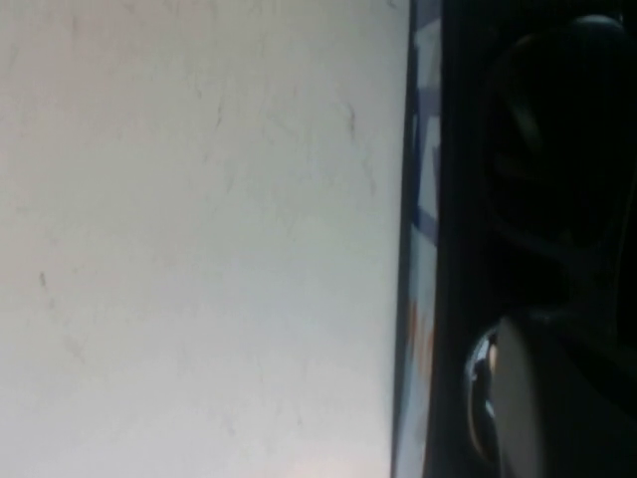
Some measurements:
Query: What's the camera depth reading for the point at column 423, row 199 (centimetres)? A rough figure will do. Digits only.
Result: 18
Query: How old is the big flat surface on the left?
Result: Can't tell from the photo.
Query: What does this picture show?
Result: A blurry close-up of a large pale, scuffed flat surface on the left, with a thin strip along its edge and dark, partly shiny shapes on the right.
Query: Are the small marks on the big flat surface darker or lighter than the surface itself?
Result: Darker.
